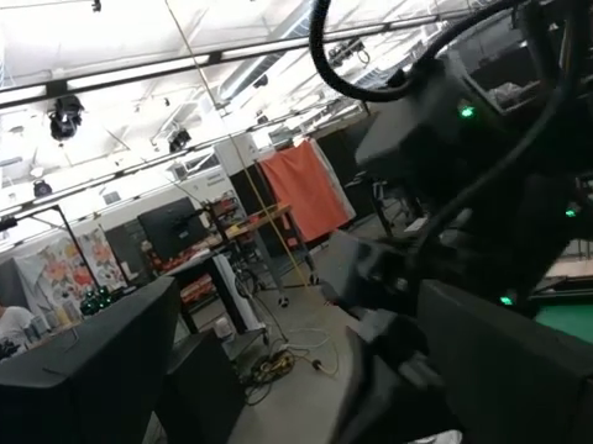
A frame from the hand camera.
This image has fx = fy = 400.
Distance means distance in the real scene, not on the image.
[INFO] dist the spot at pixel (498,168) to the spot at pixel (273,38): 173.0 inches
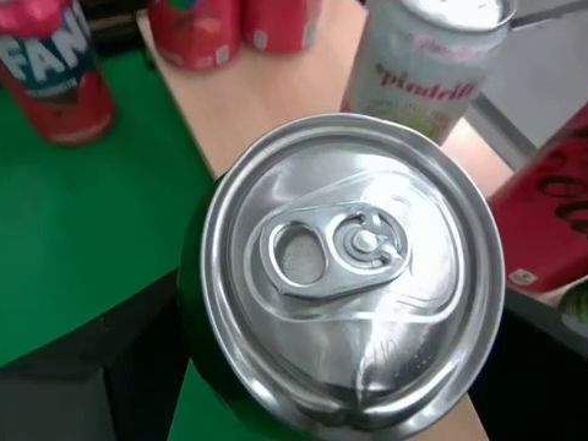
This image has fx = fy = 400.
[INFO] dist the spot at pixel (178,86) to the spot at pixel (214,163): 2.9 inches
